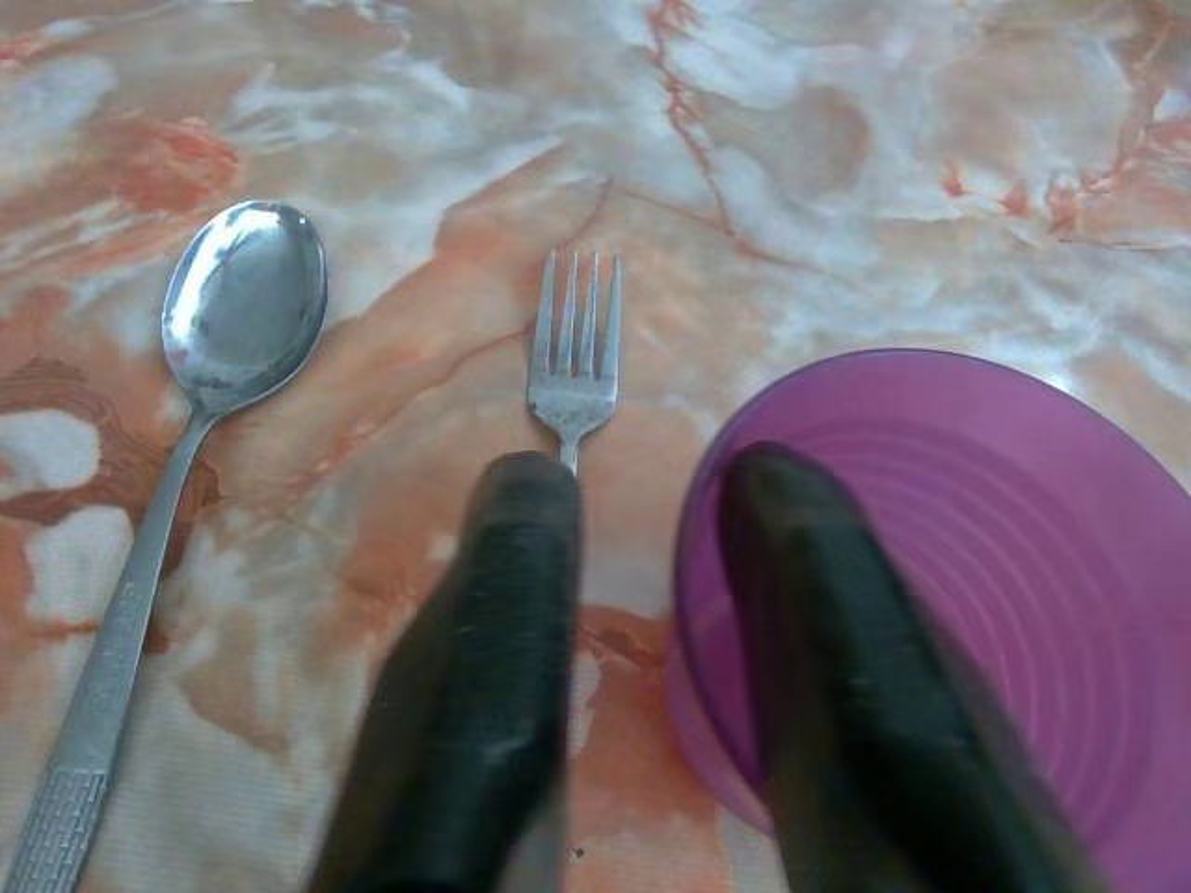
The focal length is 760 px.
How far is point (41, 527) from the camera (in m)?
0.17
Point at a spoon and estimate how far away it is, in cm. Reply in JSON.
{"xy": [246, 296], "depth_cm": 19.3}
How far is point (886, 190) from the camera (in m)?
0.27
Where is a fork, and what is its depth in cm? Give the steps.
Location: (572, 395)
Endpoints: (532, 359), (617, 366)
Span in pixels = √((617 − 532)² + (366 − 359)²) = 85 px
Physical span ≈ 2.4 cm
Depth = focal length × physical span / span in pixels = 760 × 2.4 / 85 = 21.5 cm
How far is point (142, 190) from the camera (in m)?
0.23
